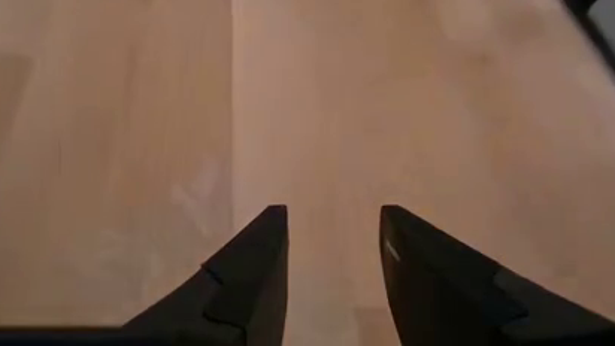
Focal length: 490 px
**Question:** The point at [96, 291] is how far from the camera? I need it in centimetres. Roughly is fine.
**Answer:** 15

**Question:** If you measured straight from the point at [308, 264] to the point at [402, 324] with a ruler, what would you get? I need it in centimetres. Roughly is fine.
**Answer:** 9

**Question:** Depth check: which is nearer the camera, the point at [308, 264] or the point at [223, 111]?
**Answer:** point at [308, 264]

